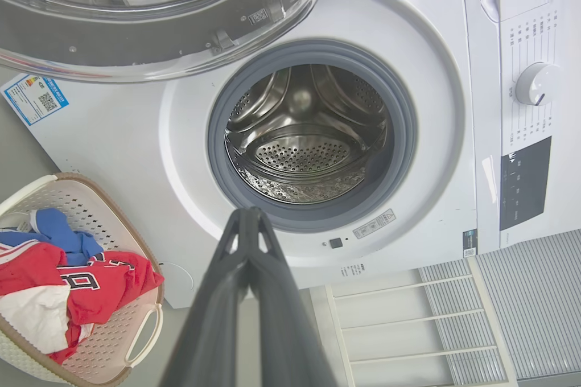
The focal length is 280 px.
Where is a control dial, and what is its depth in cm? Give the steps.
Location: (539, 84)
Opposite edges: (533, 105), (539, 62)
Apparent span = √((539 − 533)² + (105 − 62)²) = 43 px
Physical span ≈ 6.0 cm
Depth = focal length × physical span / apparent span = 280 × 6.0 / 43 = 39.1 cm
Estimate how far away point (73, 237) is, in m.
0.472
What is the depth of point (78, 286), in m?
0.420
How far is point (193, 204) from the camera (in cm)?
55.9
